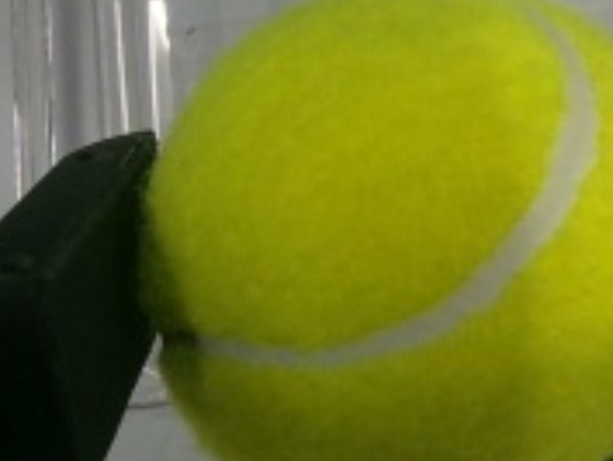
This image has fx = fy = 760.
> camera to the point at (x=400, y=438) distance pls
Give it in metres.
The distance between the lens and the point at (x=400, y=438) is 0.067 m.
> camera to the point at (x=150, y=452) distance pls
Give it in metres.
The distance between the lens and the point at (x=150, y=452) is 0.210 m.
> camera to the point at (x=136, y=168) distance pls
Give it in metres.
The distance between the lens and the point at (x=136, y=168) is 0.089 m.
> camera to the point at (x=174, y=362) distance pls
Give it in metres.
The distance between the lens and the point at (x=174, y=362) is 0.082 m.
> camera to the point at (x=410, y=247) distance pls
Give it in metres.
The distance between the lens and the point at (x=410, y=247) is 0.066 m.
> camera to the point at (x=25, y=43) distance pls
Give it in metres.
The distance between the lens and the point at (x=25, y=43) is 0.234 m.
